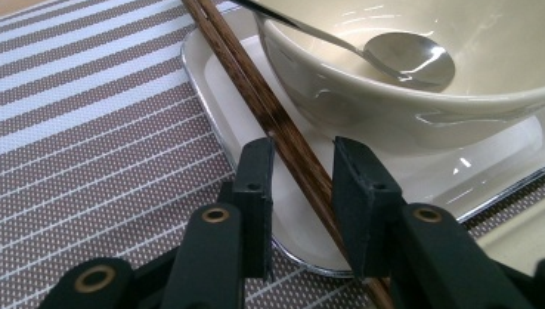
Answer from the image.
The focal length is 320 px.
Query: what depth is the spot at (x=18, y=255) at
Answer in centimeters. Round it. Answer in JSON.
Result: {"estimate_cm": 13}
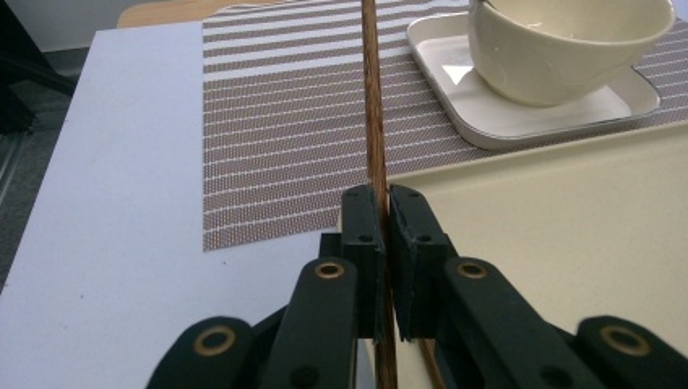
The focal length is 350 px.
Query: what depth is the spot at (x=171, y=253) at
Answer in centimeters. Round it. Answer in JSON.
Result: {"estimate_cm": 19}
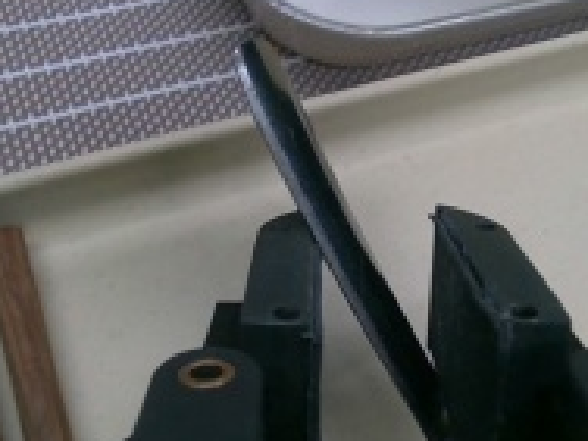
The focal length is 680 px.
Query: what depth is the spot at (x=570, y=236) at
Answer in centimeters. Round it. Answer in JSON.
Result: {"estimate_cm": 14}
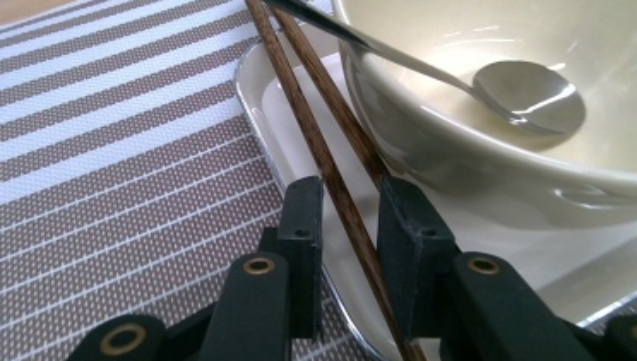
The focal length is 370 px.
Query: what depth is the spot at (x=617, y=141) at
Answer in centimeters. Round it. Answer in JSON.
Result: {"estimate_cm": 13}
